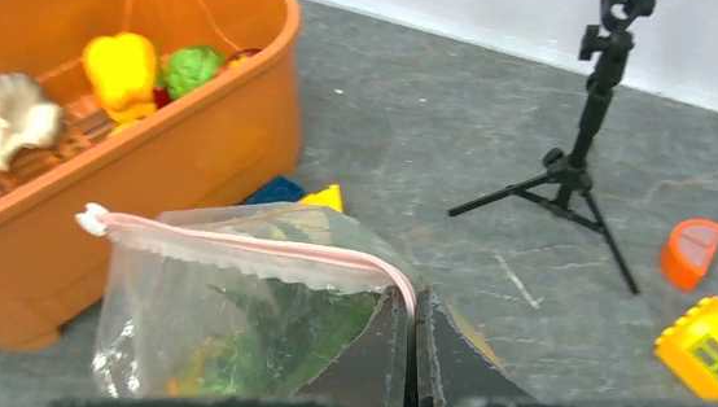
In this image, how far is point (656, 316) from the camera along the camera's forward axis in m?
0.46

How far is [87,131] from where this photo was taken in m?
0.62

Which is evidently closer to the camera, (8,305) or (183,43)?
(8,305)

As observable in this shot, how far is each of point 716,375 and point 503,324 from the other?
0.580 ft

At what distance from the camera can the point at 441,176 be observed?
575 millimetres

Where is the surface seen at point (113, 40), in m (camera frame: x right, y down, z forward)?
(-0.241, -0.160, 0.591)

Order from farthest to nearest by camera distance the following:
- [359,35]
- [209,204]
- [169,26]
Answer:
[359,35]
[169,26]
[209,204]

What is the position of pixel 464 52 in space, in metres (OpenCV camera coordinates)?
(0.133, -0.188, 0.700)

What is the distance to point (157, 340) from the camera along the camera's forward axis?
250 millimetres

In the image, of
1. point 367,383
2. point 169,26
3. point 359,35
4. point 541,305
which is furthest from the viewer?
point 359,35

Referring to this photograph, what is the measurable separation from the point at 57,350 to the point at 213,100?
249 mm

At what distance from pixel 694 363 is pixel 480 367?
16.39 inches

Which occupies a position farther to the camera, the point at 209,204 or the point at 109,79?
the point at 109,79

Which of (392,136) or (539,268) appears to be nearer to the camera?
(539,268)

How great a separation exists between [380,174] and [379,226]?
0.220 ft

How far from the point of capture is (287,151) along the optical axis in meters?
0.55

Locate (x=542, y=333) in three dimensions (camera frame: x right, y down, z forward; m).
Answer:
(0.156, 0.111, 0.459)

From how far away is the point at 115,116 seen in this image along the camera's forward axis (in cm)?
59.2

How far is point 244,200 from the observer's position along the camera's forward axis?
544mm

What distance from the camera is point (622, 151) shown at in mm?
582

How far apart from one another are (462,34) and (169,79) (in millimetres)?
363

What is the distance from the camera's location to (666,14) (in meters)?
0.59
